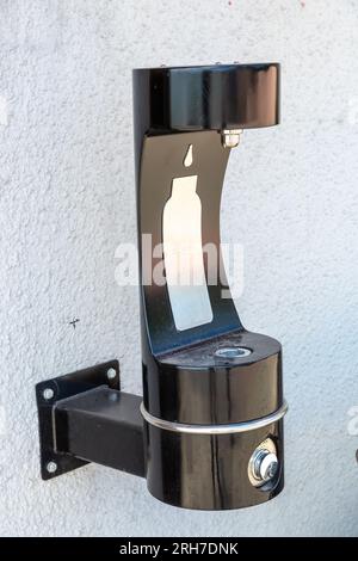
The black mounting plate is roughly 0.18m across.
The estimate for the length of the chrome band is 0.25m.
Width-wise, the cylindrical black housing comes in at 0.26m.
